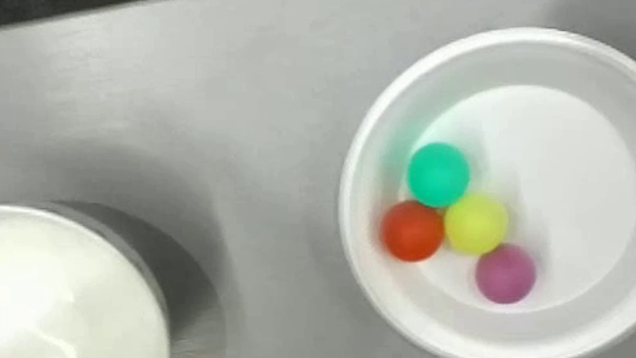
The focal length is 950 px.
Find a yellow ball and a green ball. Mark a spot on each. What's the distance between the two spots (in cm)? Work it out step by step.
Yellow ball: pixel (475, 222), depth: about 58.1 cm
Green ball: pixel (438, 176), depth: about 56.7 cm
Gap in the image plane: about 3.5 cm
Depth gap = 58.1 - 56.7 = 1.4 cm
Straight-line distance = sqrt(gap in the image plane^2 + depth gap^2) = sqrt(3.5^2 + 1.4^2) = 3.8 cm
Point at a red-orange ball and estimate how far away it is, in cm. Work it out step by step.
Position in the image: (413, 230)
Opposite edges: (379, 231), (444, 231)
Apparent size = 444 - 379 = 65 px
Actual size: about 4.0 cm
Distance = focal length * actual size / apparent size = 950 * 4.0 / 65 = 58.5 cm
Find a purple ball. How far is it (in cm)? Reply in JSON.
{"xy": [507, 275], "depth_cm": 59.4}
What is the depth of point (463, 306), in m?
0.634
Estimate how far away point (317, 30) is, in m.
0.568
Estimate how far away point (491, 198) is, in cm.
58.6
